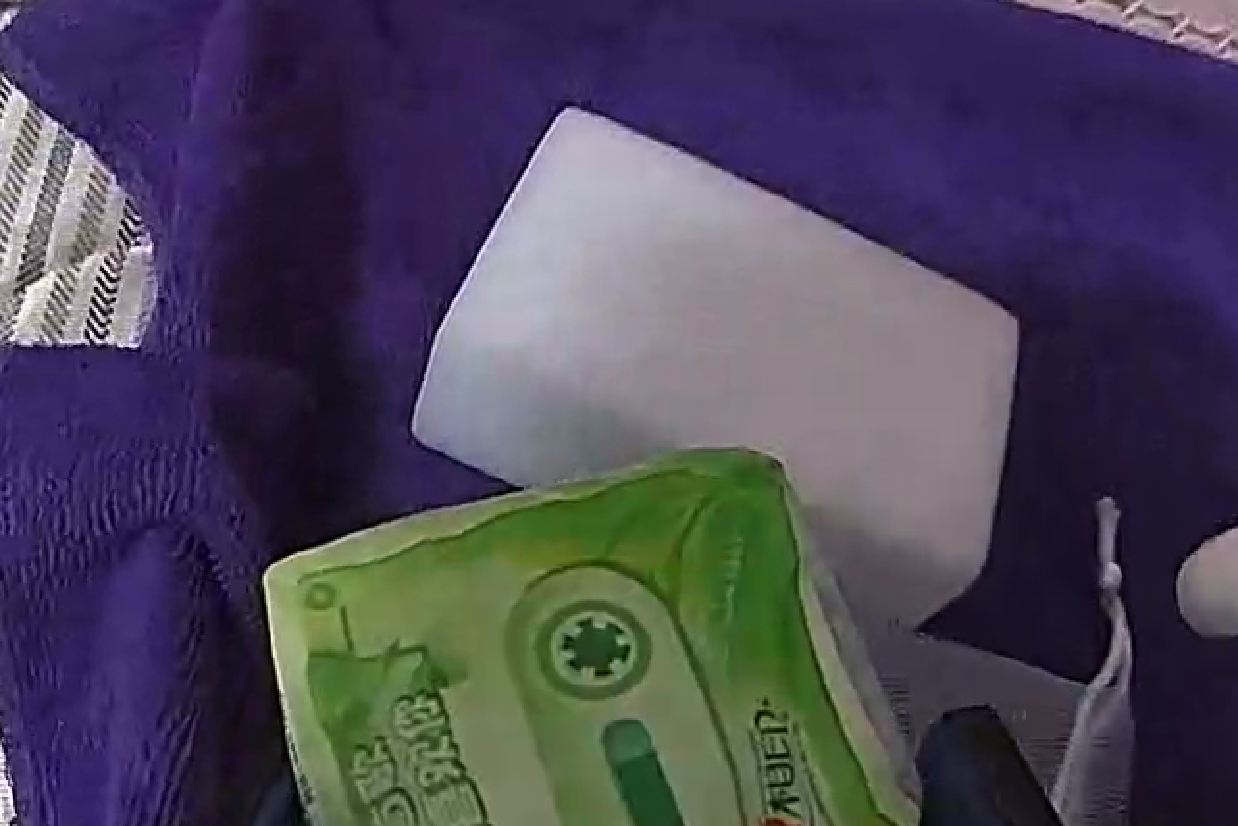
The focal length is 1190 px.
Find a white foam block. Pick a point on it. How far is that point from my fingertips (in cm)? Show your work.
Where the fingertips would meet: pixel (625, 730), depth: about 13.1 cm
White foam block: pixel (642, 309), depth: about 15.9 cm
Ahead = object depth - fingertip depth = 15.9 - 13.1 = 2.8 cm
Right of the fingertips: about 0.2 cm
Down from the fingertips: about -5.0 cm
Distance = sqrt(ahead^2 + right^2 + down^2) = sqrt(2.8^2 + 0.2^2 + (-5.0)^2) = 5.7 cm
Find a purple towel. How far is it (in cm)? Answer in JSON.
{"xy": [320, 91], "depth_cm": 16.9}
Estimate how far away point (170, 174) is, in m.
0.156
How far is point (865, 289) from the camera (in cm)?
17.2
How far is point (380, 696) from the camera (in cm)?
10.2
